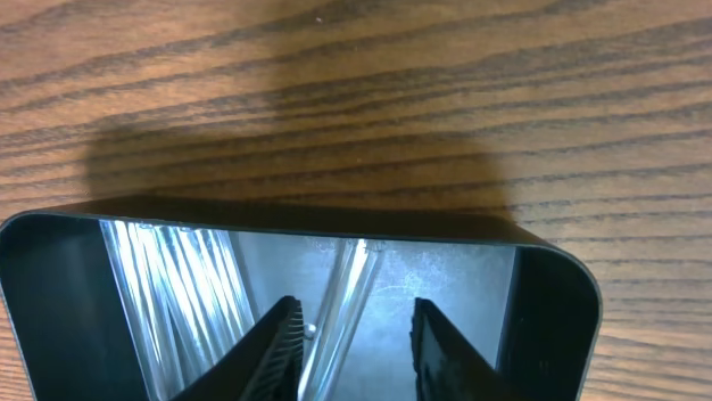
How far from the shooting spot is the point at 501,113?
131 millimetres

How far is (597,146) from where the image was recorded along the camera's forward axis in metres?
0.131

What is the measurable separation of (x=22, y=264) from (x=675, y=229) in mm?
230

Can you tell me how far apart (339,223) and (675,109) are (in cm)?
12.0

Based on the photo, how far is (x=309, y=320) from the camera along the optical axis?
0.158 meters

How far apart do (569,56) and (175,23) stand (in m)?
0.138

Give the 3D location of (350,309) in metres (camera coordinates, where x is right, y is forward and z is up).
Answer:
(-0.002, 0.155, -0.045)

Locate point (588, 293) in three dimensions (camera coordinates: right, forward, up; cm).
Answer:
(6.5, 10.3, -2.6)

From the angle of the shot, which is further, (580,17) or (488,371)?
(580,17)

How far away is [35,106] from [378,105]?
14.0 cm

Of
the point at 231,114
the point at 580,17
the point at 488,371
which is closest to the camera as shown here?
the point at 488,371

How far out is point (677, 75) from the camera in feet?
0.399

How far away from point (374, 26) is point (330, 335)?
0.404 feet

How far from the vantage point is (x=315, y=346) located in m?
0.161

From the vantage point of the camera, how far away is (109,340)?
0.155m

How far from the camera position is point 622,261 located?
141 millimetres

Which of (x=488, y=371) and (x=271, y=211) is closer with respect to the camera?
(x=488, y=371)

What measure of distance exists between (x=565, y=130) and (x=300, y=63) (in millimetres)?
97

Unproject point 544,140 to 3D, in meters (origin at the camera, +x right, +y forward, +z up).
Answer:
(0.067, 0.132, 0.021)

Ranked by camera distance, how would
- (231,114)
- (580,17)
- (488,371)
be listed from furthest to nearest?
(231,114) → (580,17) → (488,371)

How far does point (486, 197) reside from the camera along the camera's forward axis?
0.139 metres

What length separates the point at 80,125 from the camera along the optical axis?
150mm
